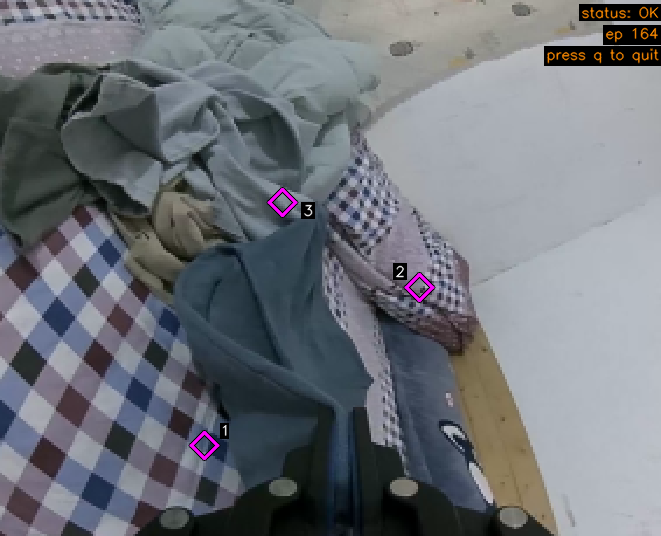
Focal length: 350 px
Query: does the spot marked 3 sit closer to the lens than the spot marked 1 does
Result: Nope.
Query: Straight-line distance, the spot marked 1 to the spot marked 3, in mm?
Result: distance from the spot marked 1 to the spot marked 3 is roughly 328 mm
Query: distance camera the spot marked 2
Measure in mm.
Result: The range from the camera to the spot marked 2 is 1185 mm.
